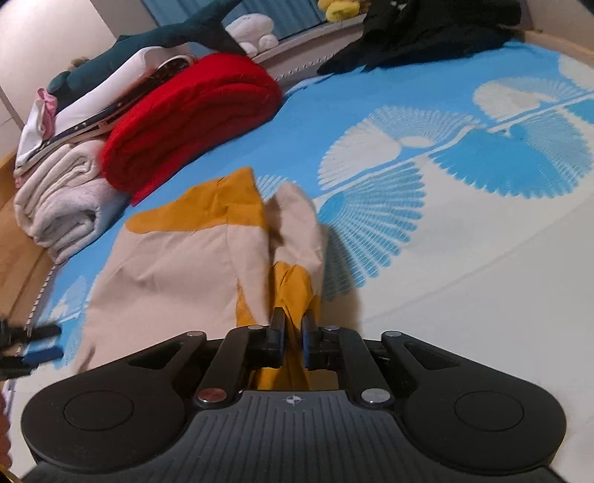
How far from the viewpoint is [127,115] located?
63.1 cm

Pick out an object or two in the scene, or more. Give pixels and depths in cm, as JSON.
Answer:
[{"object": "thick folded red knit", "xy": [193, 115], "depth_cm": 63.1}, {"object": "rolled pale grey towel", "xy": [62, 196], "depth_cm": 69.5}]

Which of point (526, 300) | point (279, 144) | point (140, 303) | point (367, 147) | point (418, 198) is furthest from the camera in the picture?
point (279, 144)

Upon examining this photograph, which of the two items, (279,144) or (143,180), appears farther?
(143,180)

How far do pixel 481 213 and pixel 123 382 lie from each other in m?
0.285

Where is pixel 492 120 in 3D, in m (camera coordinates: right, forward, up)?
(0.284, 0.292, 0.188)

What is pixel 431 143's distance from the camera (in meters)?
0.319

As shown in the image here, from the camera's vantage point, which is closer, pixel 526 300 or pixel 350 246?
pixel 526 300

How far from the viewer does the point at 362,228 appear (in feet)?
0.928

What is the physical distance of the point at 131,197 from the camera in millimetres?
775

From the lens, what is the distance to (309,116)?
55.8 cm

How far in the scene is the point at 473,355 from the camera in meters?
0.153

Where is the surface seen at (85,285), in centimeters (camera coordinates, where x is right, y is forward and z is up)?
(-56.8, 58.8, -9.4)

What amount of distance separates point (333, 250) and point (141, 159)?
691 millimetres

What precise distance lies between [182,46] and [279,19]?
1027mm

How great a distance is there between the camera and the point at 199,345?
0.083 m

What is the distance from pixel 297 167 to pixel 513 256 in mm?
345

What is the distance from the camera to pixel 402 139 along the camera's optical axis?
0.355 m
